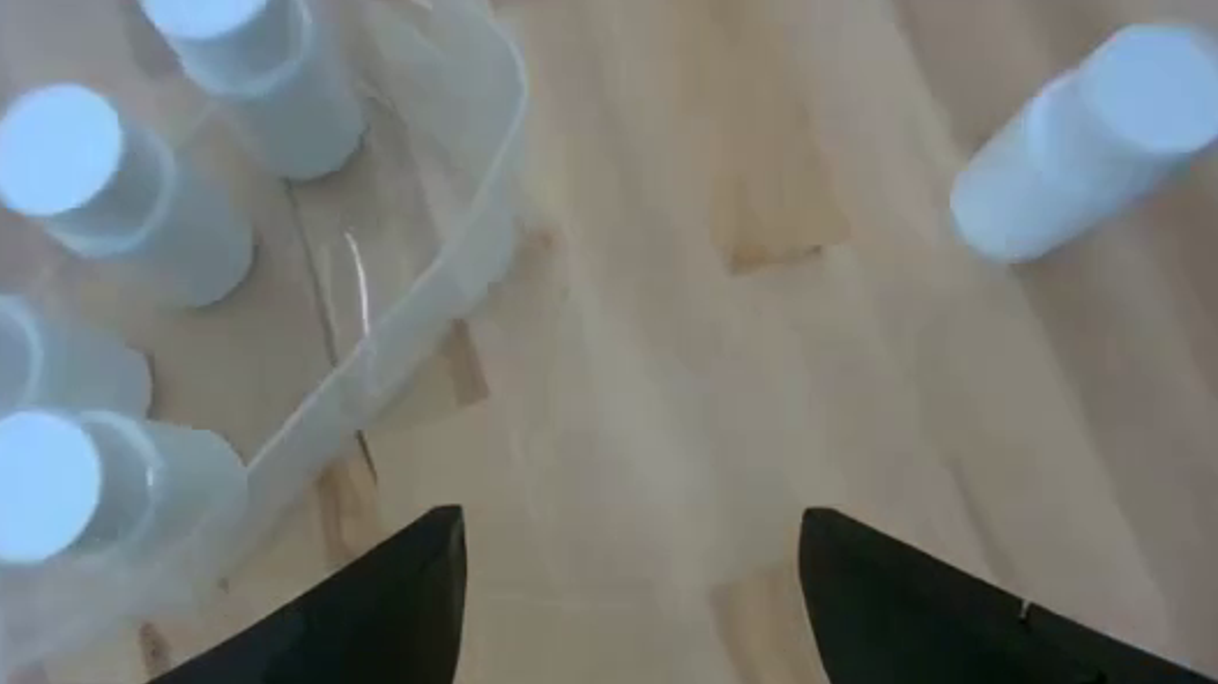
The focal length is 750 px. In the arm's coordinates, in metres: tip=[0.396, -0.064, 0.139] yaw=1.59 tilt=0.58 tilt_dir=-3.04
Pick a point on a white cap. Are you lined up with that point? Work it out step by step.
White cap: pixel (70, 162)
Spot straight below the gripper: (623, 568)
Gap right in the picture ≈ -0.141 m
Gap up in the picture ≈ 0.100 m
Picture right, in the arm's axes = (cos(yaw), sin(yaw)) = (cos(1.59), sin(1.59)) = (-0.019, 1.000)
Picture up, in the arm's axes = (-sin(yaw), cos(yaw)) = (-1.000, -0.019)
Move = gap right × picture right + gap up × picture up = -0.141 × (-0.019, 1.000) + 0.100 × (-1.000, -0.019) = (-0.097, -0.143) m
Goal = tip + move = (0.396, -0.064) + (-0.097, -0.143) = (0.299, -0.207) m
Length of the move = √((-0.097)² + (-0.143)²) = 0.173 m
Lined up (within 0.02 m)? 0.173 ≥ 0.02, so no
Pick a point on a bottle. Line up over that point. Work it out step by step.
Bottle: pixel (1129, 114)
Spot straight below the gripper: (623, 568)
Gap right in the picture ≈ 0.131 m
Gap up in the picture ≈ 0.114 m
Picture right, in the arm's axes = (cos(yaw), sin(yaw)) = (cos(1.59), sin(1.59)) = (-0.019, 1.000)
Picture up, in the arm's axes = (-sin(yaw), cos(yaw)) = (-1.000, -0.019)
Move = gap right × picture right + gap up × picture up = 0.131 × (-0.019, 1.000) + 0.114 × (-1.000, -0.019) = (-0.116, 0.129) m
Goal = tip + move = (0.396, -0.064) + (-0.116, 0.129) = (0.280, 0.065) m
Length of the move = √((-0.116)² + 0.129²) = 0.173 m
Lined up before moving (within 0.02 m)? 0.173 ≥ 0.02, so no
